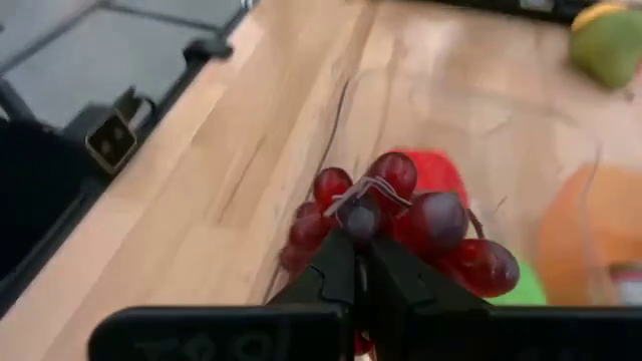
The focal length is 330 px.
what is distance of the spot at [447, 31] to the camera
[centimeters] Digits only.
46.1

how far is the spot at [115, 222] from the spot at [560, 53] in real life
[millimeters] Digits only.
569

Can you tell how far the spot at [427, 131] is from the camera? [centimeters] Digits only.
34.6

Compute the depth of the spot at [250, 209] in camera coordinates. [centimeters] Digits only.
28.2

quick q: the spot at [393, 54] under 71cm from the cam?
yes

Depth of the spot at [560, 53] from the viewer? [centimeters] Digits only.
44.3

